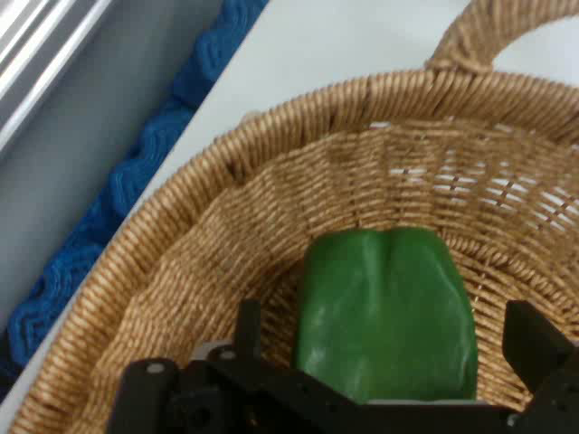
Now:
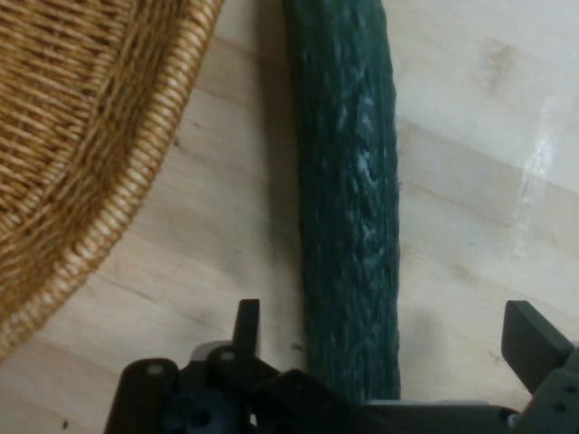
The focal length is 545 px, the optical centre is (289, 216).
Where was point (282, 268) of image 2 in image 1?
out of view
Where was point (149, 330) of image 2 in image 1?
out of view
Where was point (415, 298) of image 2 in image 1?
out of view
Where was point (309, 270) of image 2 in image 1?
out of view
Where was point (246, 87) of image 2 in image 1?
out of view
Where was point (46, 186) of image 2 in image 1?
out of view
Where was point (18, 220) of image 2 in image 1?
out of view
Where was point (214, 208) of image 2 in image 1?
out of view
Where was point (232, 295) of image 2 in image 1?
out of view
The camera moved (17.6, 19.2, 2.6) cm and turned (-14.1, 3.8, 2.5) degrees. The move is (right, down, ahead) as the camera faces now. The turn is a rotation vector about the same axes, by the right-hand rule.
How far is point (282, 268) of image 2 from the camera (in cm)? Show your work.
Same point in image 1: out of view, so can't triangulate
Depth by eye ≈ 22.9 cm
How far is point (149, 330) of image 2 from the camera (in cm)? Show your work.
Same point in image 1: out of view, so can't triangulate
Depth by eye ≈ 22.4 cm
